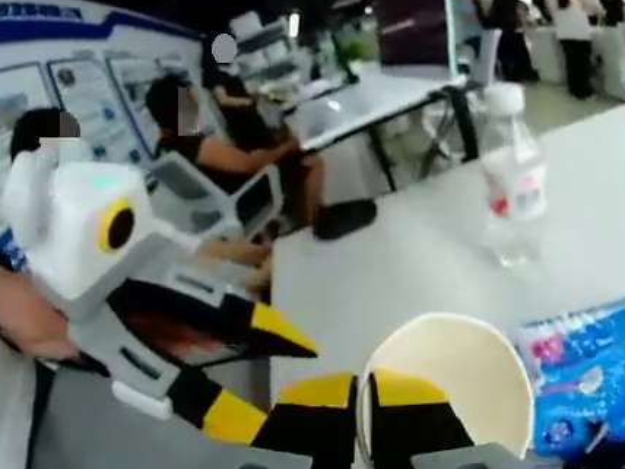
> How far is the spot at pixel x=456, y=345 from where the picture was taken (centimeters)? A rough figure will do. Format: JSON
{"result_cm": 10}
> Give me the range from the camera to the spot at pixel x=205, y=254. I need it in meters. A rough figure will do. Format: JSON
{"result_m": 0.80}
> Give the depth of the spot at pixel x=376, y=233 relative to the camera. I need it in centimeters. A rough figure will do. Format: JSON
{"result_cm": 41}
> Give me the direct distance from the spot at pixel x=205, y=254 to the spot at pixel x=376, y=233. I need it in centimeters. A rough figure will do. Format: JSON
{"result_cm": 54}
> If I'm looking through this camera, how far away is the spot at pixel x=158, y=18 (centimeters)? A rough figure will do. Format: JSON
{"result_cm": 320}
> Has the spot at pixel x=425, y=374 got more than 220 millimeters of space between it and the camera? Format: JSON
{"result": false}
